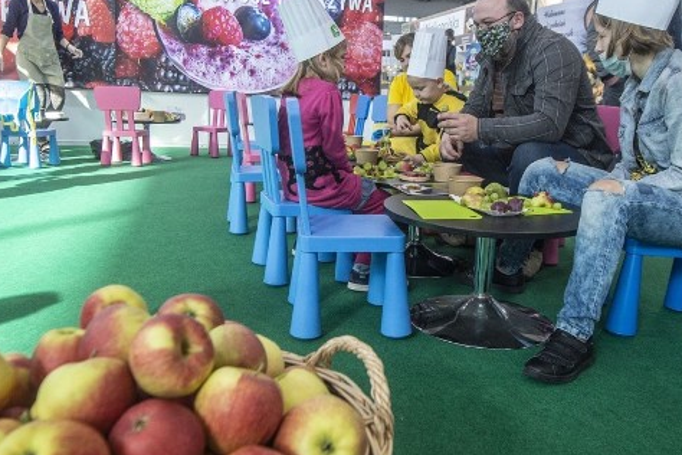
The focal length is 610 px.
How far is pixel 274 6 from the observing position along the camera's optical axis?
29.7 ft

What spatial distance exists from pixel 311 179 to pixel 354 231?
0.42 m

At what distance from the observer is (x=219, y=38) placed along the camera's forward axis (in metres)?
9.05

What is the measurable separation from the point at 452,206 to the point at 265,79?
7.38m

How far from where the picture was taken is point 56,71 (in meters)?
7.21

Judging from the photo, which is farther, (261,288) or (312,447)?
(261,288)

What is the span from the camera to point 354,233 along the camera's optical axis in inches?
98.0

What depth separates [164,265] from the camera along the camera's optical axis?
346 centimetres

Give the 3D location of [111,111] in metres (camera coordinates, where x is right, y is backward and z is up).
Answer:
(-2.78, -7.36, 1.40)

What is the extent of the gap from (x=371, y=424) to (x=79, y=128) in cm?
928

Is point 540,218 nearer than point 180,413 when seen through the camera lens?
No

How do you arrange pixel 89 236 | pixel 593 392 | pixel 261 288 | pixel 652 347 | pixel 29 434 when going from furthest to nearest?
pixel 89 236 > pixel 261 288 > pixel 652 347 > pixel 593 392 > pixel 29 434

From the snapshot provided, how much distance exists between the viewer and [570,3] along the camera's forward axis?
36.4 ft

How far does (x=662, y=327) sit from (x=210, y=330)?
2460mm

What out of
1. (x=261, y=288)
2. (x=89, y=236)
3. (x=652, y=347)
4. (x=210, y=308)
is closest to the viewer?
(x=210, y=308)

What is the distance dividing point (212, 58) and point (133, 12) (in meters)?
1.26

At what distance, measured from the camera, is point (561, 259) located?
3949 mm

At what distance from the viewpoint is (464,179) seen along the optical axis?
2711mm

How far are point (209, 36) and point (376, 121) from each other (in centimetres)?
393

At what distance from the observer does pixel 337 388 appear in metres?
1.12

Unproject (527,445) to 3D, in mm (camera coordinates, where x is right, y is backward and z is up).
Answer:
(549, -1828, -642)

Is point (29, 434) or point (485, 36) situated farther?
point (485, 36)

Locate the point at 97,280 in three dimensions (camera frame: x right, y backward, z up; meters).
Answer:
(-1.27, -3.19, -0.27)
